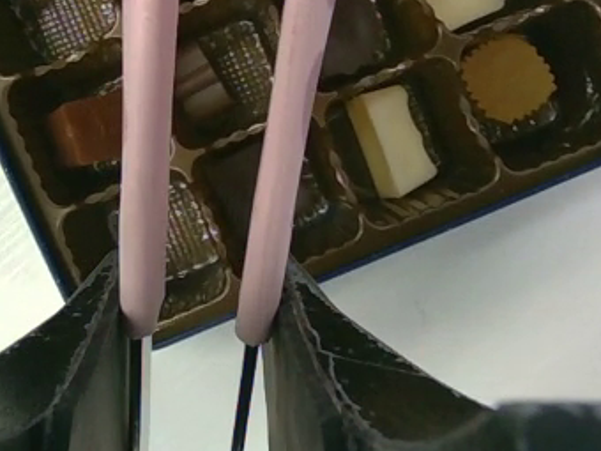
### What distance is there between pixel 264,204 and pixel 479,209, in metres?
Best guess: 0.134 metres.

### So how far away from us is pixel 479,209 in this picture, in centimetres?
Roughly 23.2 centimetres.

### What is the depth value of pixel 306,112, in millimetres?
The depth is 104 millimetres.

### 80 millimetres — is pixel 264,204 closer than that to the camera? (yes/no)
No

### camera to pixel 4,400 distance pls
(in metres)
About 0.075 metres from the camera.

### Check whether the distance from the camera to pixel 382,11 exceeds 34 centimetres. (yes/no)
No

